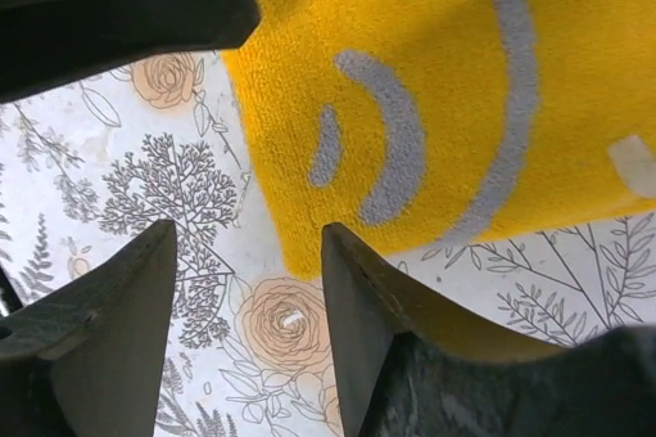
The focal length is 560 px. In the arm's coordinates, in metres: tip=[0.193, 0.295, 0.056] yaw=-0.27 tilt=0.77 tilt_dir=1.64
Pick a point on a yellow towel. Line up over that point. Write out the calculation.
Yellow towel: pixel (511, 63)
Going straight down, the gripper lands at: (280, 203)
Offset right in the picture: about 0.067 m
Offset up in the picture: about 0.044 m
Picture right, in the arm's axes = (cos(yaw), sin(yaw)) = (cos(-0.27), sin(-0.27)) = (0.964, -0.267)
Picture up, in the arm's axes = (-sin(yaw), cos(yaw)) = (0.267, 0.964)
Move = offset right * picture right + offset up * picture up = 0.067 * (0.964, -0.267) + 0.044 * (0.267, 0.964) = (0.076, 0.025) m
Target = tip + move = (0.193, 0.295) + (0.076, 0.025) = (0.269, 0.320) m
Length of the move = sqrt(0.076^2 + 0.025^2) = 0.080 m
Lined up before the move (within 0.02 m)? 0.080 >= 0.02, so no
